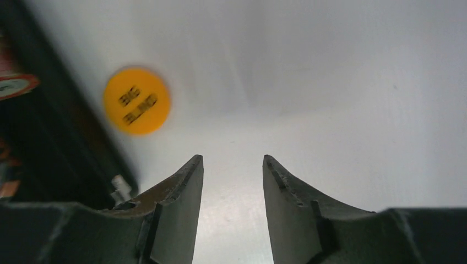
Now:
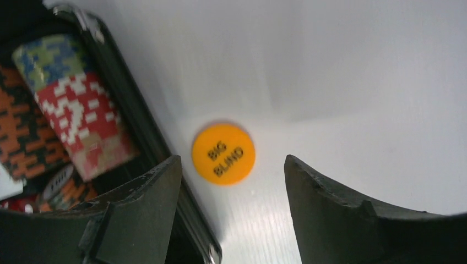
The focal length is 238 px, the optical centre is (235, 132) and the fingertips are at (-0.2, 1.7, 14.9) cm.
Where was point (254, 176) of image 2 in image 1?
[167, 130]
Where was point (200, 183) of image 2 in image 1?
[112, 129]
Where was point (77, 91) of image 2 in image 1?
out of view
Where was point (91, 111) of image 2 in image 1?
out of view
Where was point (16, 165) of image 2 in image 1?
out of view
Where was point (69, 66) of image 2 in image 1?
out of view
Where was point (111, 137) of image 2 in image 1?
out of view
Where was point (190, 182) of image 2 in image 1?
[103, 127]
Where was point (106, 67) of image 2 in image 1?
out of view
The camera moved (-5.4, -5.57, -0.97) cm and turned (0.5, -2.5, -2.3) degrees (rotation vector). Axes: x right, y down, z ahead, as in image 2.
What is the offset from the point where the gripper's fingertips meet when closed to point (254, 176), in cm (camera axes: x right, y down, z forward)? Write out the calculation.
Match in image 1: (167, 130)
Lens distortion: small
Without the rotation = (167, 130) rotated by (-0.5, 2.5, 2.3) degrees = (178, 130)
Parallax in x = 178 - 254 = -76 px
Pixels from centre = 178 - 235 = -57 px
Depth = (focal length * move right - pixels from centre * move ahead) / parallax = (238 * (-5.4) - (-57) * (-0.97)) / (-76) = (-1285.2 - 55.29) / (-76) = -1340.49 / (-76) = 17.6 cm
Right of the camera = (x - centre x) * depth / focal length = (254 - 235) * 17.6 / 238 = 1.4 cm
Down from the camera = (y - centre y) * depth / focal length = (176 - 132) * 17.6 / 238 = 3.3 cm
From the fingertips = (right, down, depth) - fingertips = (1.4, 3.3, 17.6) - (-0.2, 1.7, 14.9) = (1.6, 1.6, 2.7) cm
If I closed now, would that point be between the fingertips? no
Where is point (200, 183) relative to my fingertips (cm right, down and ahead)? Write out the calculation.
Match in image 1: (112, 129)
Lens distortion: small
Without the rotation = (112, 129) rotated by (-0.5, 2.5, 2.3) degrees = (125, 126)
Parallax in x = 125 - 200 = -75 px
Pixels from centre = 125 - 235 = -110 px
Depth = (focal length * move right - pixels from centre * move ahead) / parallax = (238 * (-5.4) - (-110) * (-0.97)) / (-75) = (-1285.2 - 106.7) / (-75) = -1391.9 / (-75) = 18.6 cm
Right of the camera = (x - centre x) * depth / focal length = (200 - 235) * 18.6 / 238 = -2.7 cm
Down from the camera = (y - centre y) * depth / focal length = (183 - 132) * 18.6 / 238 = 4.0 cm
From the fingertips = (right, down, depth) - fingertips = (-2.7, 4.0, 18.6) - (-0.2, 1.7, 14.9) = (-2.5, 2.3, 3.7) cm
If I closed now, would that point be between the fingertips? no
